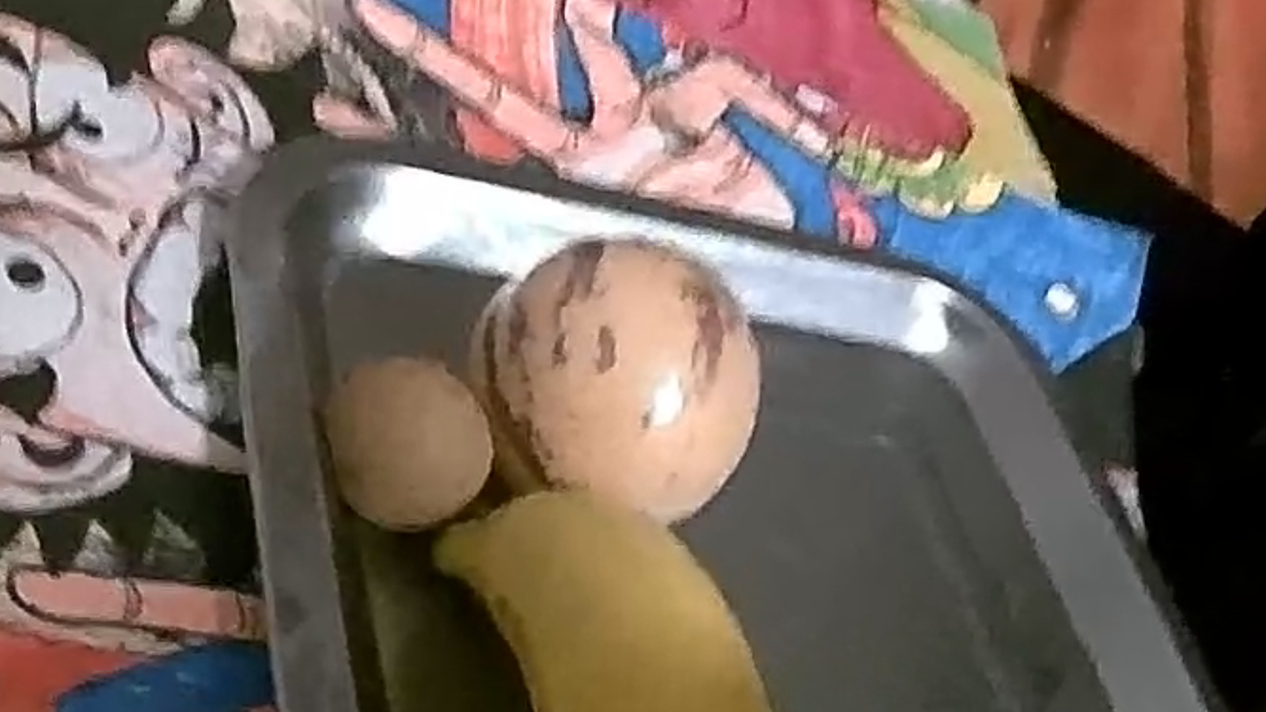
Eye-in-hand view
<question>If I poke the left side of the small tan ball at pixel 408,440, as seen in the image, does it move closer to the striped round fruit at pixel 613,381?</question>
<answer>yes</answer>
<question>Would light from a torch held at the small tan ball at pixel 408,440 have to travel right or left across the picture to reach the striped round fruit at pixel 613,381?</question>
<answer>right</answer>
